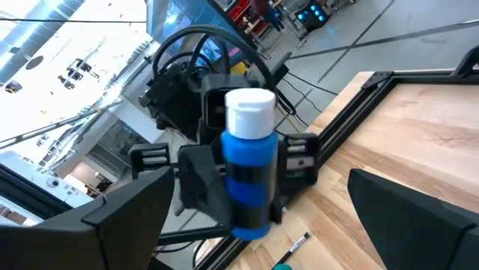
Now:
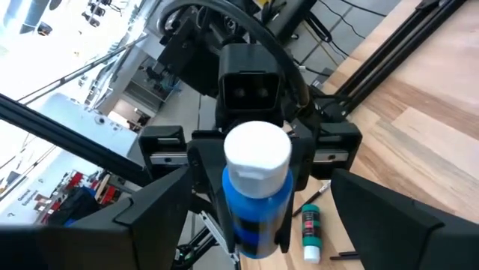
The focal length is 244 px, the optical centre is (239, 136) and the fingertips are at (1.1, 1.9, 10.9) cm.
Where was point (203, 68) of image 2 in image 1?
[184, 104]
